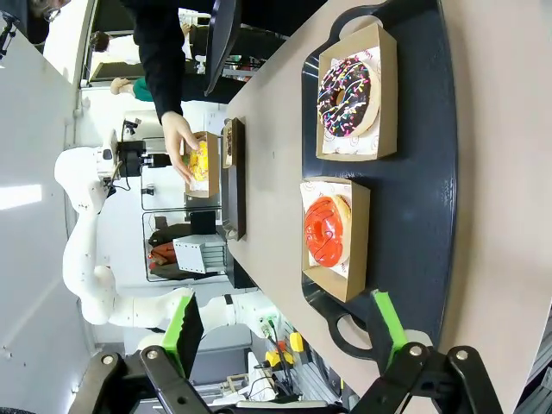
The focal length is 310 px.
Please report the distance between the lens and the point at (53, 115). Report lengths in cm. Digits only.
292
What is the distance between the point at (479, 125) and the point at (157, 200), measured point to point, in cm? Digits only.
433
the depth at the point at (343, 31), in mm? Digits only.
363
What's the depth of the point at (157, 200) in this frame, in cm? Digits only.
414
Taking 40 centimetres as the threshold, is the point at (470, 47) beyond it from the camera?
no
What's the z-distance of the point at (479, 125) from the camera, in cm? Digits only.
21
